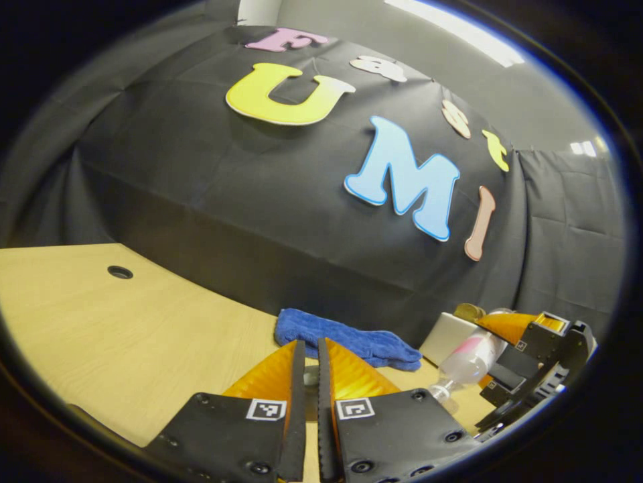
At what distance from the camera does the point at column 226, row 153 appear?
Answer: Around 449 millimetres
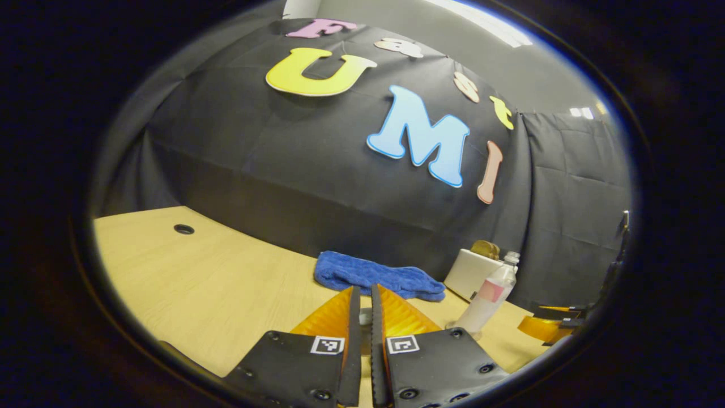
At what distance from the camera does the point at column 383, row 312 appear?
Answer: Around 98 millimetres
